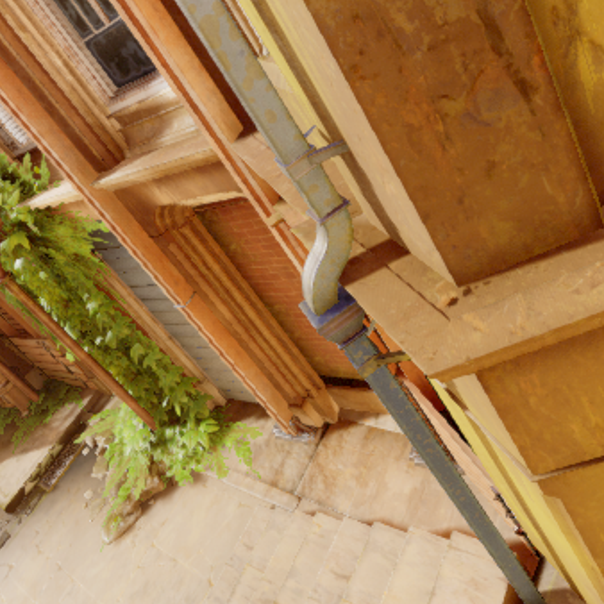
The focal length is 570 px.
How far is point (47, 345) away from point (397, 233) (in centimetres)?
1019

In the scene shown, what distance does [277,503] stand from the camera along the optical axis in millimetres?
7868

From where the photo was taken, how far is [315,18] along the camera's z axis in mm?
1505

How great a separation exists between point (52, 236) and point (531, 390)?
661 cm

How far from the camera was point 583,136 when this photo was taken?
1898 mm

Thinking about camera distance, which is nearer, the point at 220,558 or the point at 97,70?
the point at 97,70

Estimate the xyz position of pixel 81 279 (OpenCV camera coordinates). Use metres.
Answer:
(-3.18, -0.33, 7.90)

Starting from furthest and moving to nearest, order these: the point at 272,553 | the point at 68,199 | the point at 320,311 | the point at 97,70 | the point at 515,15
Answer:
the point at 272,553
the point at 68,199
the point at 97,70
the point at 320,311
the point at 515,15

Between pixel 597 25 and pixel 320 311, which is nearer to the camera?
pixel 597 25

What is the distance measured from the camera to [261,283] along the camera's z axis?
277 inches

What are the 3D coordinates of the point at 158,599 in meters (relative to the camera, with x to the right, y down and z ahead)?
(-1.93, 3.84, 7.87)

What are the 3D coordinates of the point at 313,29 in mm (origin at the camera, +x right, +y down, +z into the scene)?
(31, -779, 1560)

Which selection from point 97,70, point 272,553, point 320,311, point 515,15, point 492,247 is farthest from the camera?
point 272,553

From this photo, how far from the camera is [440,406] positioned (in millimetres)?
6355

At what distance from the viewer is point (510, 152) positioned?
1.81m

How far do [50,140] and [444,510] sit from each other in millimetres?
5778

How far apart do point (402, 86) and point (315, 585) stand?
5.33m

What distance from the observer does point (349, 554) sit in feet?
19.3

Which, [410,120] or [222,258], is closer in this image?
[410,120]

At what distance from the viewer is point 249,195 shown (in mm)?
4780

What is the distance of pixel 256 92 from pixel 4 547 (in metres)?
10.8

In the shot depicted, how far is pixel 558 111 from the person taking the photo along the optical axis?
5.67 feet

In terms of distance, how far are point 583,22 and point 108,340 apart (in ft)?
25.9
